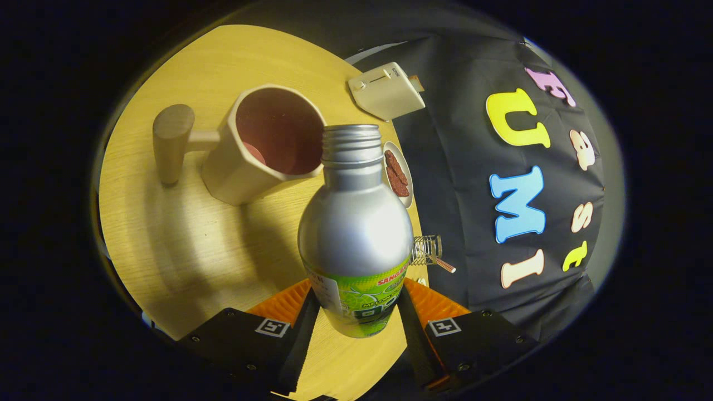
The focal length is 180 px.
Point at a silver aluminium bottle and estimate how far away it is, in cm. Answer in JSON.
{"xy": [353, 228], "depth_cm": 7.6}
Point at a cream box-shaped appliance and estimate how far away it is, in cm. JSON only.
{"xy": [386, 89], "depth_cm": 36.6}
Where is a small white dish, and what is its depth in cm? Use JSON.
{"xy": [405, 192], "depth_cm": 50.4}
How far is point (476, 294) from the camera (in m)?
0.640
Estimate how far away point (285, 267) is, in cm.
20.1
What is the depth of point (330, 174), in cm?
7.9
